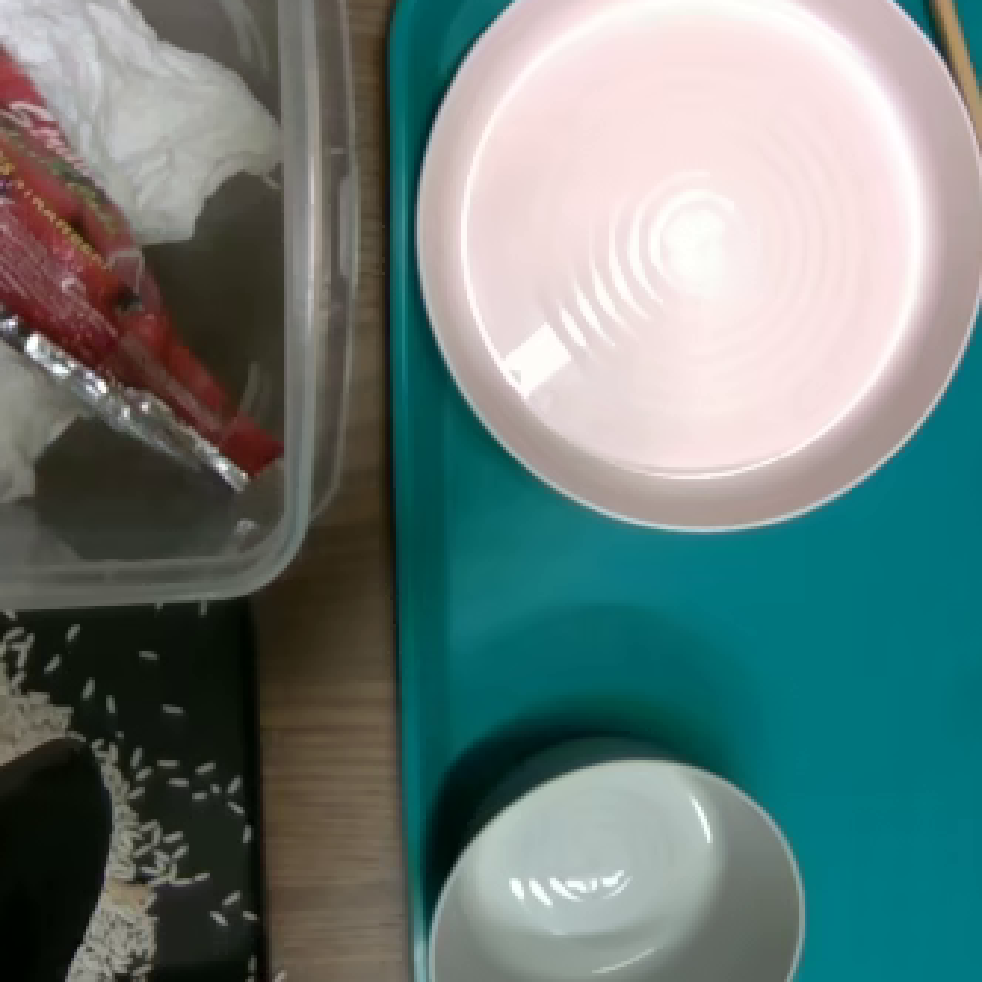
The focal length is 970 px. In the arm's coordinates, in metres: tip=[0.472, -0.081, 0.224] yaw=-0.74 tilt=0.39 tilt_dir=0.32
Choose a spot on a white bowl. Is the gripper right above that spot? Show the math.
White bowl: at (622, 882)
Spot straight below the gripper: (429, 479)
Error right in the picture ≈ 0.068 m
Error up in the picture ≈ -0.148 m
Picture right, in the arm's axes = (cos(yaw), sin(yaw)) = (cos(-0.74), sin(-0.74)) = (0.738, -0.674)
Picture up, in the arm's axes = (-sin(yaw), cos(yaw)) = (0.674, 0.738)
Move = error right · picture right + error up · picture up = 0.068 · (0.738, -0.674) + (-0.148) · (0.674, 0.738) = (-0.050, -0.155) m
Goal = tip + move = (0.472, -0.081) + (-0.050, -0.155) = (0.422, -0.236) m
Length of the move = √((-0.050)² + (-0.155)²) = 0.163 m
Lined up (within 0.02 m)? 0.163 ≥ 0.02, so no
